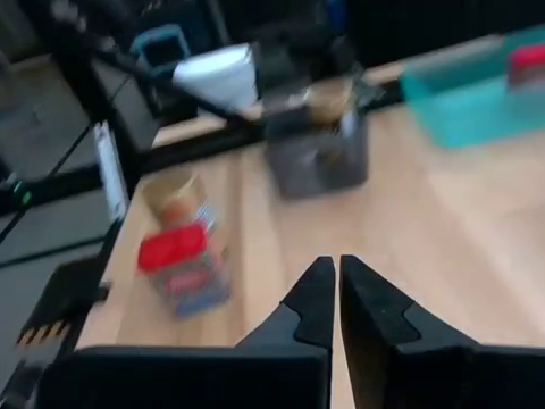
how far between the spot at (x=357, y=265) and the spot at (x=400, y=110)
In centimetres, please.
56 cm.
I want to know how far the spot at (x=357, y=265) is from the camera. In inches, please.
4 in.
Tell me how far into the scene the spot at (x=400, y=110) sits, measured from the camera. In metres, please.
0.59 m.
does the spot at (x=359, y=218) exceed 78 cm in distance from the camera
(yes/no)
No.
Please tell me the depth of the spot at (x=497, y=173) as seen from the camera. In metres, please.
0.42 m.
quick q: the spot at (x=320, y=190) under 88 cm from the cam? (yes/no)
Yes.
